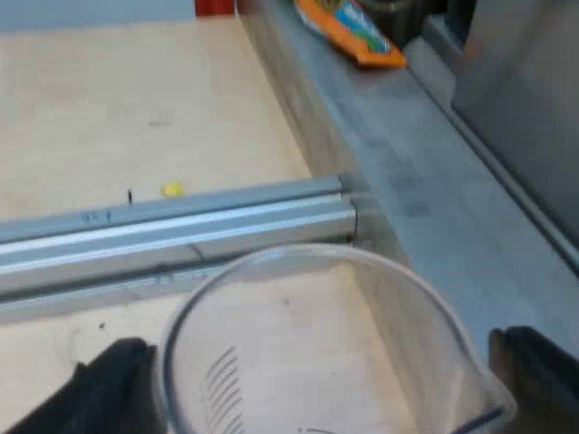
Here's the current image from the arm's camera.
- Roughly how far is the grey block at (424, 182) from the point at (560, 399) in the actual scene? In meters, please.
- Around 0.166 m.
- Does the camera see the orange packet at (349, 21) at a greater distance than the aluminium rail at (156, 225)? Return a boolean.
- True
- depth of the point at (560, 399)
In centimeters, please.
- Around 8.7 cm.
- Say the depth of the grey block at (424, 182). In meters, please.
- Around 0.249 m.
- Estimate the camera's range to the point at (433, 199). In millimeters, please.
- Around 241 mm.
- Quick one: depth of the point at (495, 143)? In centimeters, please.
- Around 26.3 cm.
